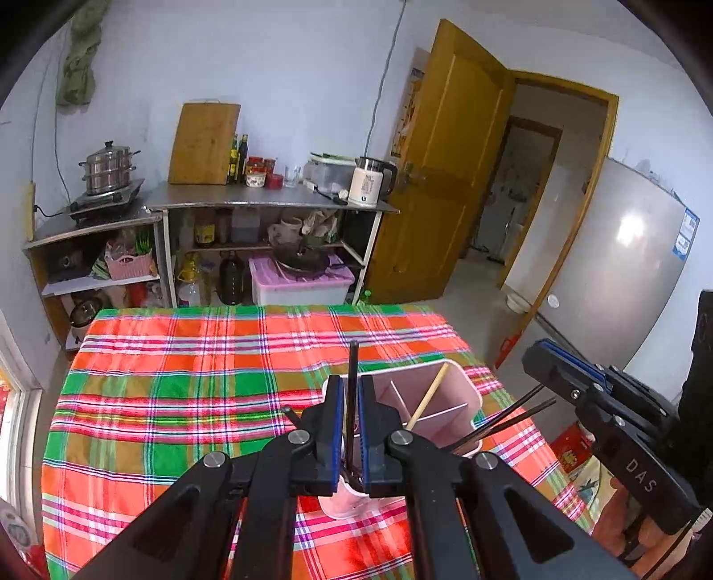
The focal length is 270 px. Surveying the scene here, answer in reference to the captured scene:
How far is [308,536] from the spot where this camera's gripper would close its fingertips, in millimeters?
212

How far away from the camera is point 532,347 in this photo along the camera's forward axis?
0.129 metres

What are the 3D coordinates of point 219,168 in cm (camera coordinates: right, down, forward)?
(-67.0, -71.7, 111.3)

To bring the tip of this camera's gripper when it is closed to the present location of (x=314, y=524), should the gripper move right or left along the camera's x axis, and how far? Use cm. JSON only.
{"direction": "left", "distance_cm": 4.0}

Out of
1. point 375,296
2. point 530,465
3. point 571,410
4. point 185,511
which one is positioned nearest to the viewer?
point 185,511

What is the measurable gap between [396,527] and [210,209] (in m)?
1.444

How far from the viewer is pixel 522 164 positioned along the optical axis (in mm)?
2622

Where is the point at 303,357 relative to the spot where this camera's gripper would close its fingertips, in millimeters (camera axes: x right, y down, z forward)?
(-76, 35, 286)

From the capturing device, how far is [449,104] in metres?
1.140

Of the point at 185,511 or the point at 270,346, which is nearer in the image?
the point at 185,511

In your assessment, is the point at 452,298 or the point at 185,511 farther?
the point at 452,298

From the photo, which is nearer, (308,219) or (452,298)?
(308,219)

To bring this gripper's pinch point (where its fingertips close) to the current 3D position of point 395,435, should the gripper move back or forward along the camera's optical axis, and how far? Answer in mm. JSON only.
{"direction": "back", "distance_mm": 51}

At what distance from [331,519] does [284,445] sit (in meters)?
0.236

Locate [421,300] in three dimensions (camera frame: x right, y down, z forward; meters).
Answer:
(0.533, -0.094, 2.103)

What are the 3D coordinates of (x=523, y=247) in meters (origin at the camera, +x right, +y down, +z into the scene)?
(1.847, -0.700, 2.495)

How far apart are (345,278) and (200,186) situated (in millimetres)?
896

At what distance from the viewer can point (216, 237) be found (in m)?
1.287

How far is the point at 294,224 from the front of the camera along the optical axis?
148.7cm

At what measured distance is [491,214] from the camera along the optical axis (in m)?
3.194

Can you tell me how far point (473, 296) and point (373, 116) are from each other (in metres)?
1.818

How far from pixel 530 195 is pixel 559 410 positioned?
3.115 metres

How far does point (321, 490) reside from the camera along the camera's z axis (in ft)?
0.218

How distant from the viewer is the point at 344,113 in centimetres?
128.1

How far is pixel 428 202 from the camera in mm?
1534

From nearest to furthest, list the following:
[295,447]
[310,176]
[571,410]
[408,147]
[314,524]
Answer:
1. [295,447]
2. [314,524]
3. [571,410]
4. [408,147]
5. [310,176]

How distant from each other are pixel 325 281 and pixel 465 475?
4.411 ft
